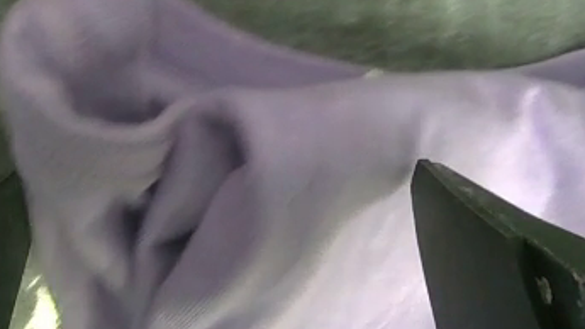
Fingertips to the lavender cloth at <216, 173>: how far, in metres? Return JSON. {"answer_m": 0.017}
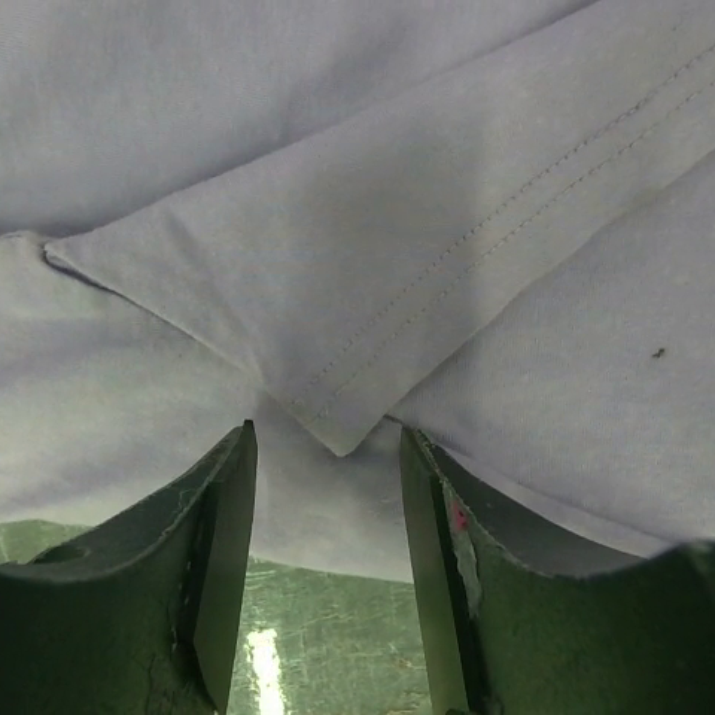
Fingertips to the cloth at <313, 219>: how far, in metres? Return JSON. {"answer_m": 0.055}
